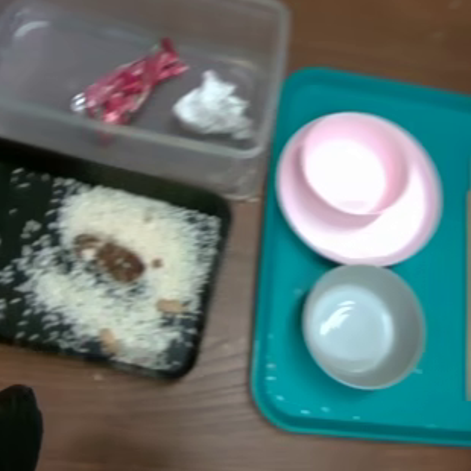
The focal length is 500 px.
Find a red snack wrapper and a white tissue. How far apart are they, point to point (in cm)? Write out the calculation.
Red snack wrapper: at (113, 99), depth ≈ 51.4 cm
White tissue: at (210, 108), depth ≈ 52.1 cm
Gap in the image plane ≈ 10.1 cm
Depth gap = 52.1 - 51.4 = 0.7 cm
Distance = √(gap in the image plane² + depth gap²) = √(10.1² + 0.7²) = 10.1 cm
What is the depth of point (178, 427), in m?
0.46
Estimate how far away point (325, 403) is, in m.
0.49
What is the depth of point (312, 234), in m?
0.53
